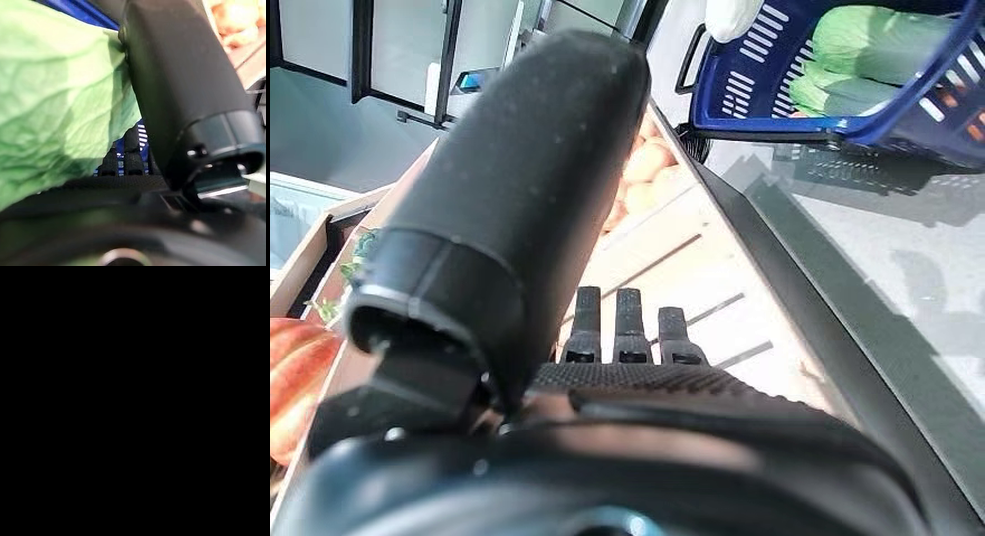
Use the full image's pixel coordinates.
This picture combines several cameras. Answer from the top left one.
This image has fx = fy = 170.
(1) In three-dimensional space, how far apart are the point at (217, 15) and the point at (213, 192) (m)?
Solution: 0.343 m
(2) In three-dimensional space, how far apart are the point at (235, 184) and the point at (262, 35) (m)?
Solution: 0.416 m
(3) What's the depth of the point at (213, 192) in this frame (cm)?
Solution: 5.6 cm
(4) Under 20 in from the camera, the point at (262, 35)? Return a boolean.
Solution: true
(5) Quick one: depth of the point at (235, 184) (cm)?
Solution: 5.6 cm
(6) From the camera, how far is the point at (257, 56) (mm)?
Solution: 328 mm
